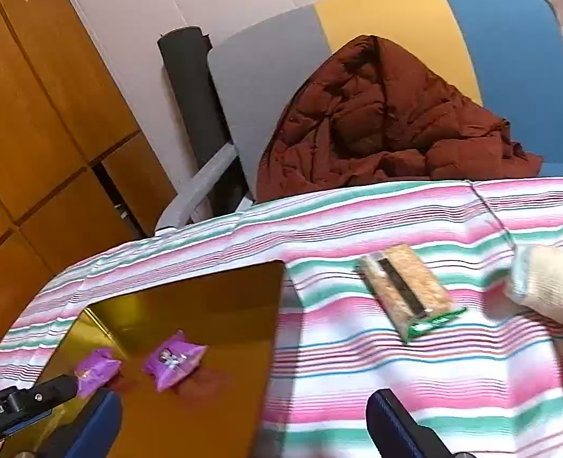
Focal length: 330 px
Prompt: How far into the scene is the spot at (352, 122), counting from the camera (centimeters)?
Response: ~80.5 centimeters

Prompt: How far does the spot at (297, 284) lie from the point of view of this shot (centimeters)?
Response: ~32.8 centimeters

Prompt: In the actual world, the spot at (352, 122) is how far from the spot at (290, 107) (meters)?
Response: ~0.169 meters

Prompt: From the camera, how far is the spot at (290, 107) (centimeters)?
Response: ~85.4 centimeters

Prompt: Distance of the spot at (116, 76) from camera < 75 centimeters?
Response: no

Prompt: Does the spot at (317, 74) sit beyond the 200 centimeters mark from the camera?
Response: no

